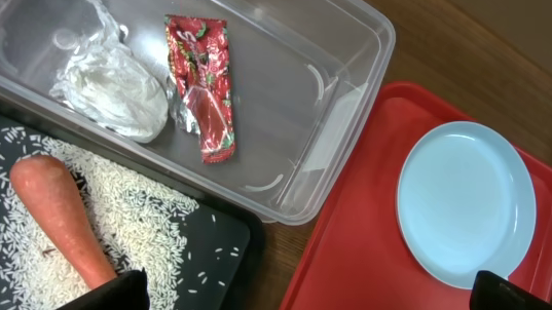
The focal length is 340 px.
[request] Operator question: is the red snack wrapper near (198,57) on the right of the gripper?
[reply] No
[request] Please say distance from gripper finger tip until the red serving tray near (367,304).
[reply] 27.6 cm
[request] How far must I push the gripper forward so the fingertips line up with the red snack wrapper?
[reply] 25.4 cm
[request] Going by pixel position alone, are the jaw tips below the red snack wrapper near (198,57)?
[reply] Yes
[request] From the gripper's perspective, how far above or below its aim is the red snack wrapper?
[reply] Up 3.0 cm
